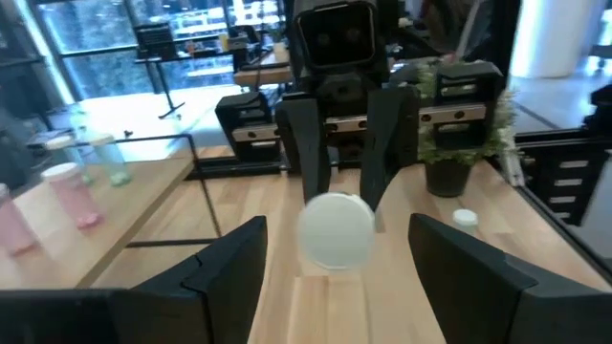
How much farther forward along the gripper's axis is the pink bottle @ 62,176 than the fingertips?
6.5 inches.

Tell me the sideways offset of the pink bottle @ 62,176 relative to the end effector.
9.2 inches to the left.

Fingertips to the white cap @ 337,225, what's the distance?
0.2 inches.

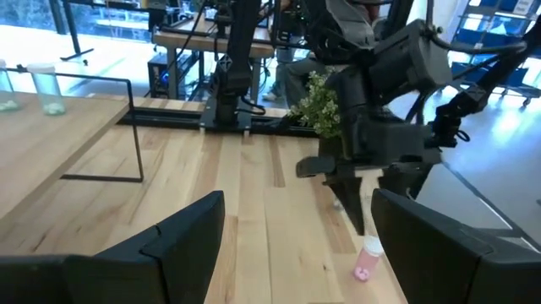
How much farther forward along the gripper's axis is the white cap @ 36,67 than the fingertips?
9.4 inches.

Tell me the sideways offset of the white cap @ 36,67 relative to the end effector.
11.4 inches to the left.

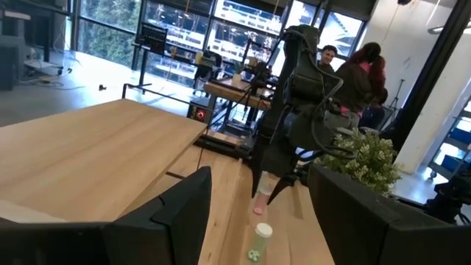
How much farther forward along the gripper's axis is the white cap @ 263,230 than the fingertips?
8.3 inches.

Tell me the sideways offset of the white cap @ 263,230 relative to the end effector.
1.2 inches to the right.

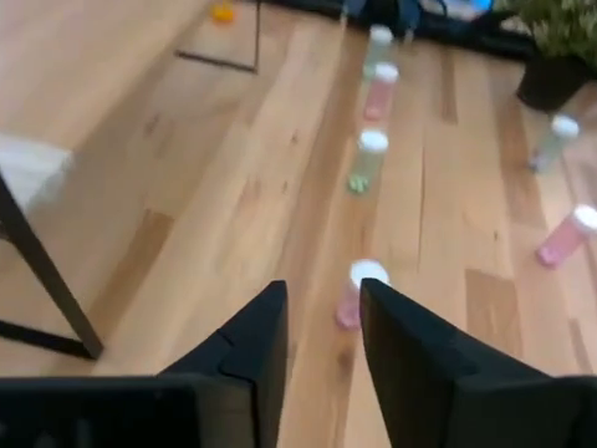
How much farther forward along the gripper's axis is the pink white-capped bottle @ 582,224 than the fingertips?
8.9 inches.

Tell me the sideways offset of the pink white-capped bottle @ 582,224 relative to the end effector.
9.6 inches to the right.

